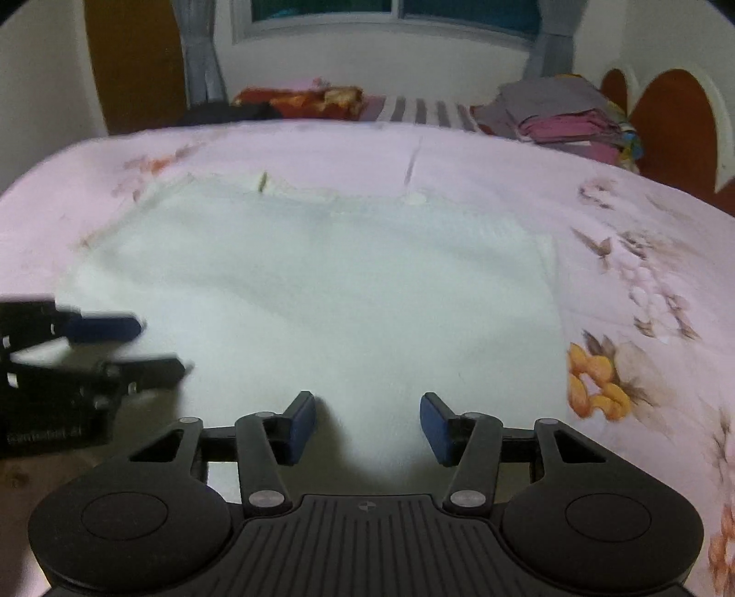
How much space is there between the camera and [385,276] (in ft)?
0.747

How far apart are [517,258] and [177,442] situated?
25.0 cm

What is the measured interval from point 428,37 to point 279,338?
1856mm

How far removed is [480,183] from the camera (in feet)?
1.067

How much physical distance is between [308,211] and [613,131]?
1298mm

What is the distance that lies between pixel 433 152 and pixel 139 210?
338 millimetres

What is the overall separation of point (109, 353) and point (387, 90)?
1855 mm

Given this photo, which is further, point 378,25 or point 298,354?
point 378,25

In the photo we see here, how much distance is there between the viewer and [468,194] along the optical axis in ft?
1.011

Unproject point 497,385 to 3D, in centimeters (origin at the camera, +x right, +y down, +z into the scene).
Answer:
(7.1, 3.7, 17.5)

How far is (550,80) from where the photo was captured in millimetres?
1114

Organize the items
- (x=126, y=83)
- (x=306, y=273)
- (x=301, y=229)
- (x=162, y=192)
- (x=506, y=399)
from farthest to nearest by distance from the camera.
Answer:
(x=126, y=83)
(x=162, y=192)
(x=301, y=229)
(x=306, y=273)
(x=506, y=399)

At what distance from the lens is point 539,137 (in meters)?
1.007

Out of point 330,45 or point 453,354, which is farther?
point 330,45

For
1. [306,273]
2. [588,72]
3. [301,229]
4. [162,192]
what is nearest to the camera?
[306,273]

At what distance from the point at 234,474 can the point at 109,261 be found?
235 millimetres

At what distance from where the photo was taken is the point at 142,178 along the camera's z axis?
0.339 meters

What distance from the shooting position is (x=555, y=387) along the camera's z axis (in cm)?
17.4

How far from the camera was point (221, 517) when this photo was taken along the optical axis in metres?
0.049

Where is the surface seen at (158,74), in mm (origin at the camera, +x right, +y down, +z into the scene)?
(-1307, -1525, 1430)

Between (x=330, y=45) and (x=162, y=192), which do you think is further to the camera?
(x=330, y=45)

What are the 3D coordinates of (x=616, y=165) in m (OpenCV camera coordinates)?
(0.920, -0.566, 0.926)

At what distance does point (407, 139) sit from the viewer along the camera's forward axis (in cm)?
39.3
